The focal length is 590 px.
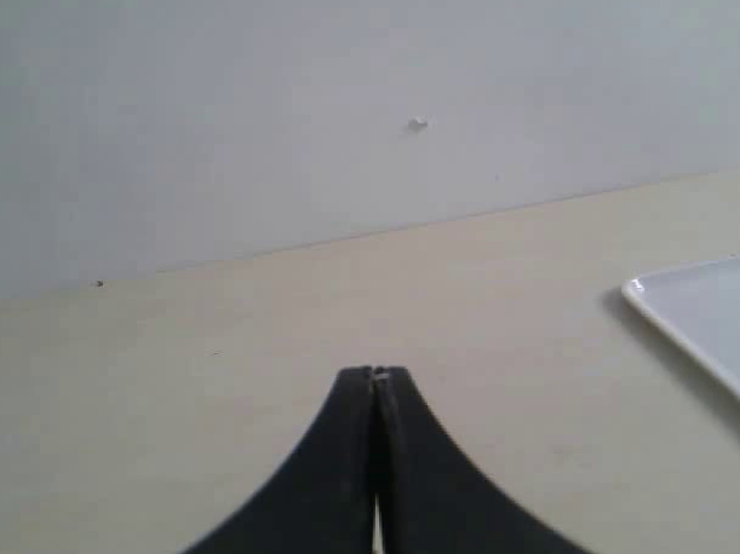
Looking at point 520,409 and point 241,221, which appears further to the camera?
point 241,221

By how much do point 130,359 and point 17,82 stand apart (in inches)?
11.70

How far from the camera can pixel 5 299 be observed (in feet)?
2.291

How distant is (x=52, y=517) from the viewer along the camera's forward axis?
394 mm

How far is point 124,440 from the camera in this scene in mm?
449

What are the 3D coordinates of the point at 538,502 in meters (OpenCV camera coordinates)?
(0.097, 0.129, 0.351)

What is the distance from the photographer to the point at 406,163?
0.676 metres

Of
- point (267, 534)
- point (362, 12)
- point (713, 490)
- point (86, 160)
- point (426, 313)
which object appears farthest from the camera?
point (86, 160)

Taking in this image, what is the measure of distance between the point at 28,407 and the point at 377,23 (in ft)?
1.560

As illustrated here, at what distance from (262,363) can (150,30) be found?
341mm

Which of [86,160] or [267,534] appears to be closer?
[267,534]

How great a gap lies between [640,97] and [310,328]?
1.491ft

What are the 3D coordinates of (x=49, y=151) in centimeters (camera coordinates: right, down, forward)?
(-33.4, -13.1, 62.0)

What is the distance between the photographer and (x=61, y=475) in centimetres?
42.6

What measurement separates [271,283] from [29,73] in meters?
0.313

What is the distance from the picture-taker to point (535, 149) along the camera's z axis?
2.256ft

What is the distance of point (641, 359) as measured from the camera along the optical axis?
1.471 ft

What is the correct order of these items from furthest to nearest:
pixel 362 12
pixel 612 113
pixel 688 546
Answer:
pixel 612 113
pixel 362 12
pixel 688 546

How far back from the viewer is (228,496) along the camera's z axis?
0.387 meters

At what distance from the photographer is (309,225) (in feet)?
2.297

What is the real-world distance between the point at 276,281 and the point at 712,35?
0.543m

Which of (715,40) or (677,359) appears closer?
(677,359)

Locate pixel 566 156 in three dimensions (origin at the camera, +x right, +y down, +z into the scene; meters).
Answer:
(0.230, -0.141, 0.697)
